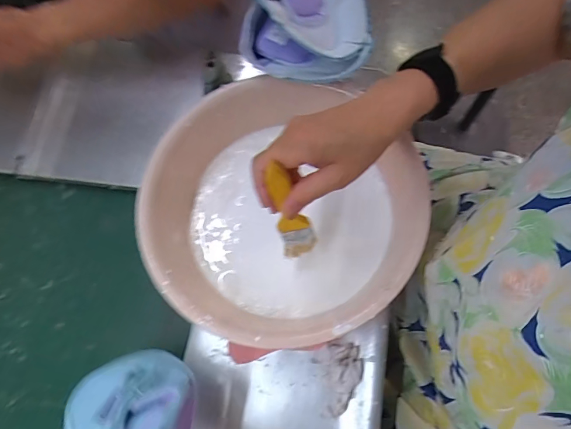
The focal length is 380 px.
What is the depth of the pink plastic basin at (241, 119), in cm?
45.0
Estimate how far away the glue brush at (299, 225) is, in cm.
37.8
